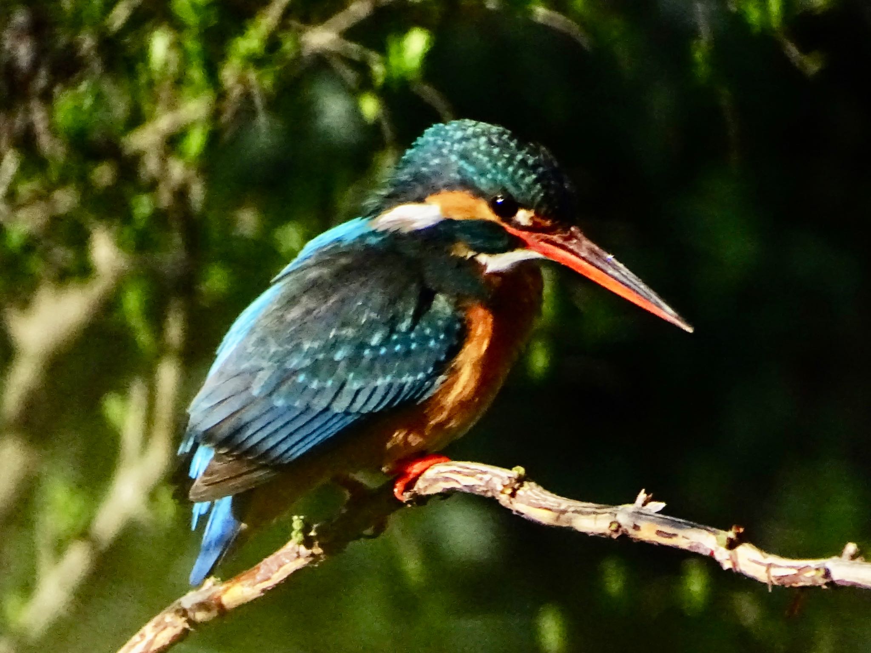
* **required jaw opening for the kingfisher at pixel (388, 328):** 5.5 cm
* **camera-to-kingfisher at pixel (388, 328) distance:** 35.9 cm
